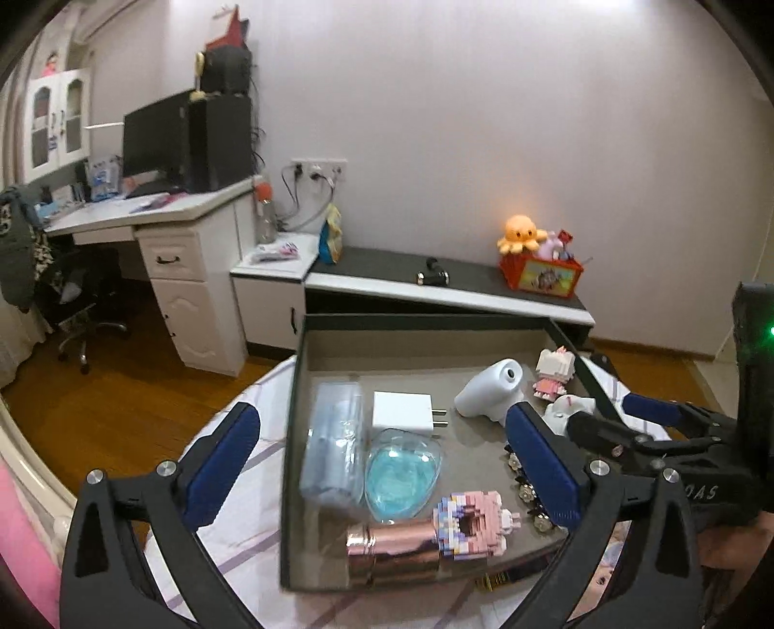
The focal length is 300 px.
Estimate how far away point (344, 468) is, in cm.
15.6
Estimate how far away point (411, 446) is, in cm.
22.7
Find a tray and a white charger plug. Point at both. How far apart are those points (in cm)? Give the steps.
Tray: pixel (416, 322), depth ≈ 29.5 cm
White charger plug: pixel (403, 412), depth ≈ 23.5 cm
Offset across the image ≈ 7.5 cm
Depth offset = 29.5 − 23.5 = 6.0 cm
Straight-line distance = √(offset across the image² + depth offset²) = √(7.5² + 6.0²) = 9.6 cm
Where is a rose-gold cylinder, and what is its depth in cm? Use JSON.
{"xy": [392, 552], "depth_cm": 12.7}
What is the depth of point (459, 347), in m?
0.313
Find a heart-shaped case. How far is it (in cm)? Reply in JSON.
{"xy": [401, 474], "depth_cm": 20.7}
